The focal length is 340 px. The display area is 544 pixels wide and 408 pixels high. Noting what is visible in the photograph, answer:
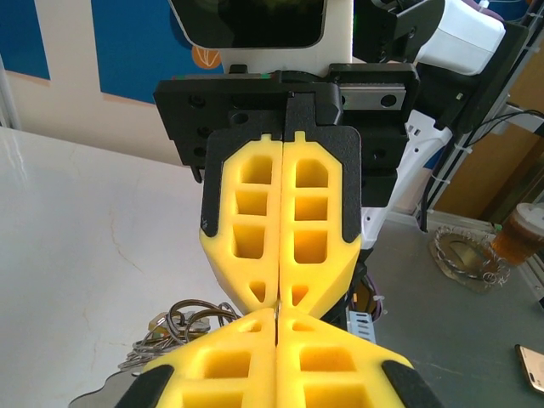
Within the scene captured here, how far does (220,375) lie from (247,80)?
100mm

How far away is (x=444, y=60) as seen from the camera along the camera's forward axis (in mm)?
320

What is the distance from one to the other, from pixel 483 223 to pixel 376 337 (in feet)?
1.739

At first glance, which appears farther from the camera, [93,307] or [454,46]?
[93,307]

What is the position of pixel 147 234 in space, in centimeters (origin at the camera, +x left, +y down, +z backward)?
(22.9, 5.6, -61.0)

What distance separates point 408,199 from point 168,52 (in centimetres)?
63.6

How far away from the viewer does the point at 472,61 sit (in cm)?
34.6

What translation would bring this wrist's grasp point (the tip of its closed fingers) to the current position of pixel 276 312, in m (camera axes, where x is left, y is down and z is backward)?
(0.000, -0.004, -0.002)

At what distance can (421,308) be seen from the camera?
604 mm

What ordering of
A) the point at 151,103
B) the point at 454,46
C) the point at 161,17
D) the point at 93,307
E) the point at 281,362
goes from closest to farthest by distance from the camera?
the point at 281,362 < the point at 454,46 < the point at 93,307 < the point at 161,17 < the point at 151,103

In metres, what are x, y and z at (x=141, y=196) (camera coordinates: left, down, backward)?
(0.269, -0.014, -0.685)

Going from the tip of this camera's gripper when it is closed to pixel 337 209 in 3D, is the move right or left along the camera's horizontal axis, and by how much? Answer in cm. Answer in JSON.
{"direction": "right", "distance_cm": 1.9}

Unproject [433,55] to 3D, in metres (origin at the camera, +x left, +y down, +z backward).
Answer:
(-0.148, -0.135, -0.303)

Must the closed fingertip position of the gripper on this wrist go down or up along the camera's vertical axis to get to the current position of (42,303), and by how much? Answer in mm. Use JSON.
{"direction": "down", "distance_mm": 108}

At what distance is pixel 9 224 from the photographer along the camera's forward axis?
56.6cm

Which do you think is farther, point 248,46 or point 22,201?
point 22,201

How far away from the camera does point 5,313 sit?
451 mm

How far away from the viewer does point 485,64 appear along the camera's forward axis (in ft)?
1.185

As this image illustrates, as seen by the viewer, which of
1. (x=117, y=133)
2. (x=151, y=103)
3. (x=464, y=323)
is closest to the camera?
(x=464, y=323)

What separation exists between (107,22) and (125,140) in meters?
0.257

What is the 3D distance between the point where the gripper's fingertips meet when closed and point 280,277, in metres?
0.014

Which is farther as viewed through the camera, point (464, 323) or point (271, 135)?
point (464, 323)

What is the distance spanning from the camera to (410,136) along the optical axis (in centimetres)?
42.7

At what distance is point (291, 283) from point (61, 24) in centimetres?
80.5

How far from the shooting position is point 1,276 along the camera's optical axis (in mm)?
489

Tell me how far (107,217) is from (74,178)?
145mm

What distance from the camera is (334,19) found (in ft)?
0.363
